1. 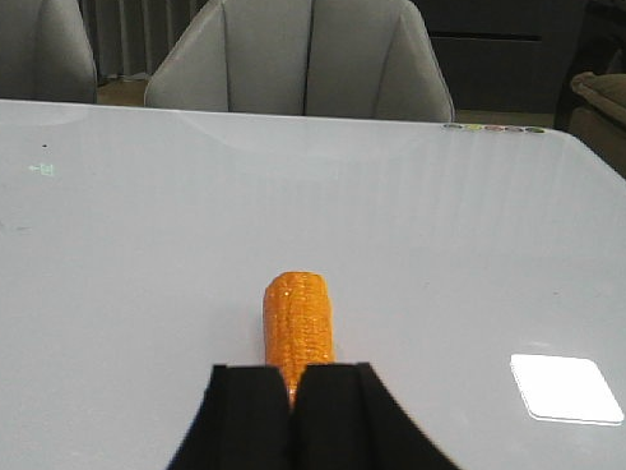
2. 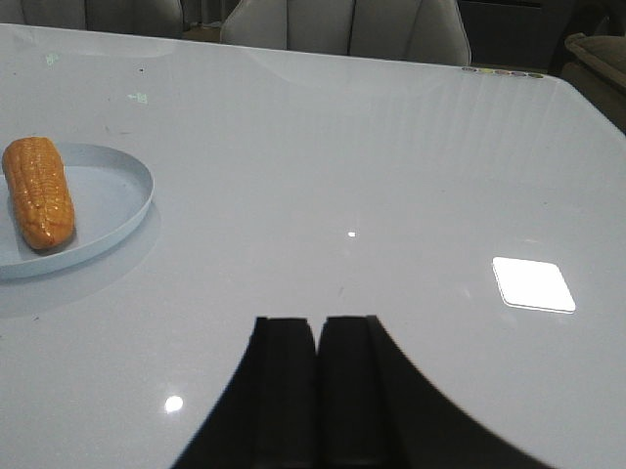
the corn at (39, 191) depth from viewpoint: 36 cm
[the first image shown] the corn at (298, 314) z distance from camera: 37 cm
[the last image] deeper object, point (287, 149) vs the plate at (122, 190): point (287, 149)
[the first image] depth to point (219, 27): 102 cm
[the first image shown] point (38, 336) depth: 40 cm
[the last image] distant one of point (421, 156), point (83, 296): point (421, 156)
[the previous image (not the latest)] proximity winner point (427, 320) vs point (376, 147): point (427, 320)
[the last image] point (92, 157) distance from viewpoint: 47 cm
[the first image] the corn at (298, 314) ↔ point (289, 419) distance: 27 cm
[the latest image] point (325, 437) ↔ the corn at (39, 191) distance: 35 cm
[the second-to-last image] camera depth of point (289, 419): 10 cm
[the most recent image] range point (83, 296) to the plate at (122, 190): 14 cm
